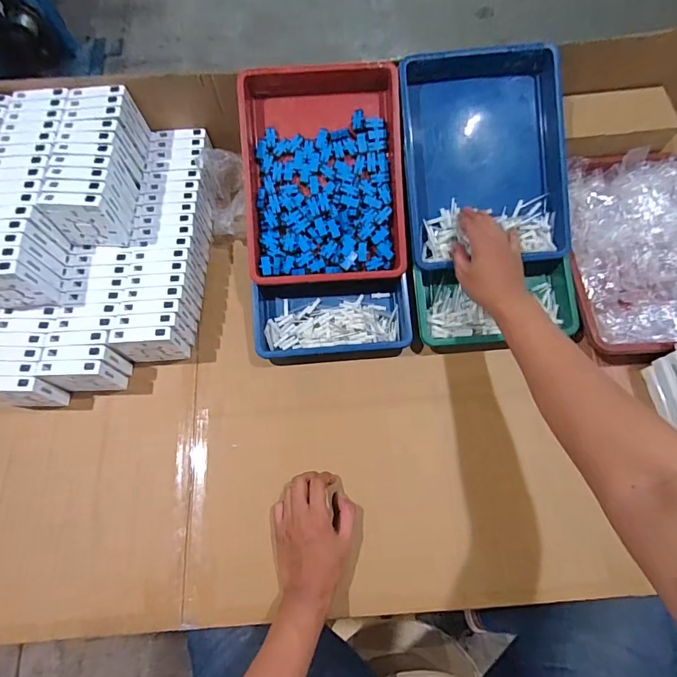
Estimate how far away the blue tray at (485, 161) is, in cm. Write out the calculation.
Edges: (445, 52), (445, 269)
Real span ≈ 33.5 cm
Span in pixels = 269 - 52 = 217 px
Focal length ≈ 420 px
Depth = focal length * real span / span in pixels = 420 * 33.5 / 217 = 64.8 cm
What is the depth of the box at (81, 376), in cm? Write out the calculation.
Edges: (36, 376), (127, 377)
Real span ≈ 13.2 cm
Span in pixels = sqrt((127 - 36)^2 + (377 - 376)^2) = 91 px
Depth = focal length * real span / span in pixels = 420 * 13.2 / 91 = 60.9 cm
